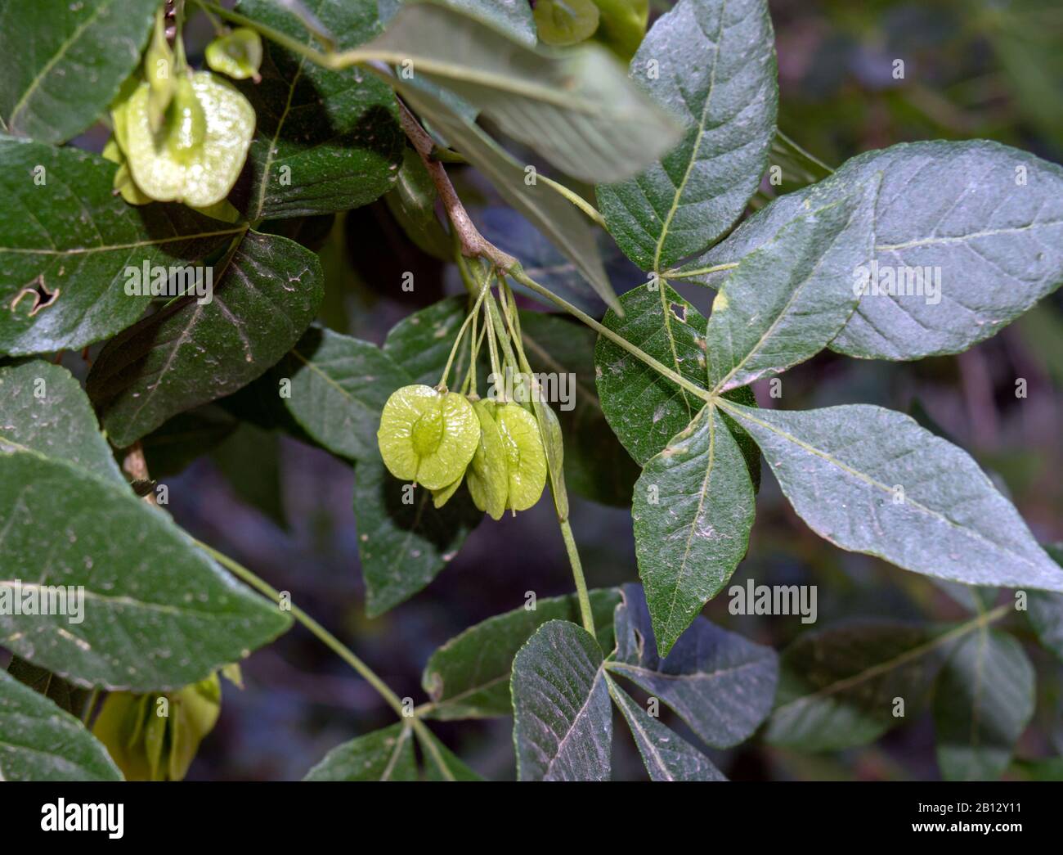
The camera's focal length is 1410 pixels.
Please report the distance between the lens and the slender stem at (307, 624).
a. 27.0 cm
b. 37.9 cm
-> a.
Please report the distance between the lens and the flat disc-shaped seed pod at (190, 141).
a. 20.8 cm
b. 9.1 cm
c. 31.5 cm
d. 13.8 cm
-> a.
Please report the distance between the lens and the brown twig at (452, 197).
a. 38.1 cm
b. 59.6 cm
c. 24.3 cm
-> c.
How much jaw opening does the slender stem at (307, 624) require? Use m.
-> 0.002 m.
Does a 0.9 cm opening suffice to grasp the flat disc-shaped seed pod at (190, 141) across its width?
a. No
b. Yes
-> a.
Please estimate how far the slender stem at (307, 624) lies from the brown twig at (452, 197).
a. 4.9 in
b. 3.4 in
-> b.
